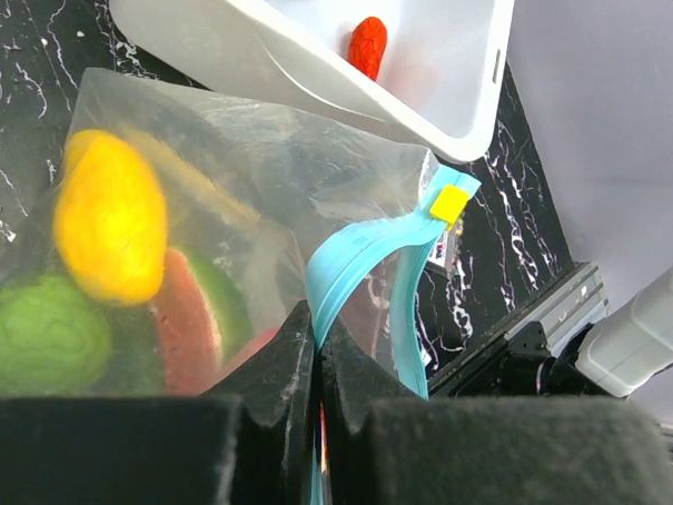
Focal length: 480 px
How far off is pixel 299,76 from whoever took this picture? In mm, please.

333 millimetres

In this picture, how far from the camera is pixel 86,195? In mm, please.

259 millimetres

What's the depth of pixel 116,100 in this frame? In mm, please.

321 millimetres

Report the depth value at pixel 193,441. In mm, please.

32 millimetres

how far away is pixel 536,45 from the camera in this shot
In mm, please.

697 millimetres

Report the depth value at pixel 1,39. In mm, please.

322 millimetres

camera to pixel 197,79 distance pls
In mm, please.

389 millimetres

